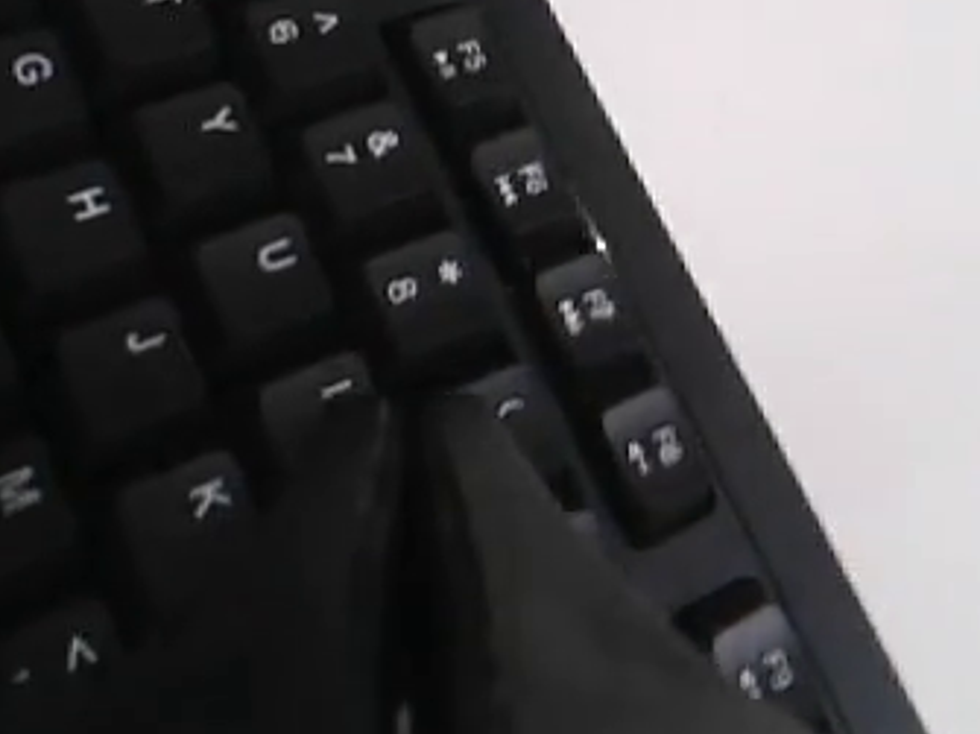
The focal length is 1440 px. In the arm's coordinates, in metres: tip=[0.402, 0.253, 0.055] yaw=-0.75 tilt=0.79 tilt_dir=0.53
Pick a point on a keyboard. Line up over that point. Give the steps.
Keyboard: at (24, 83)
Spot straight below the gripper: (275, 625)
Gap right in the picture: about -0.034 m
Gap up in the picture: about 0.063 m
Picture right, in the arm's axes = (cos(yaw), sin(yaw)) = (cos(-0.75), sin(-0.75)) = (0.732, -0.682)
Picture up, in the arm's axes = (-sin(yaw), cos(yaw)) = (0.682, 0.732)
Move = gap right * picture right + gap up * picture up = -0.034 * (0.732, -0.682) + 0.063 * (0.682, 0.732) = (0.018, 0.069) m
Target = tip + move = (0.402, 0.253) + (0.018, 0.069) = (0.420, 0.322) m
Length of the move = sqrt(0.018^2 + 0.069^2) = 0.071 m
Lined up to begin with (within 0.02 m)? 0.071 >= 0.02, so no
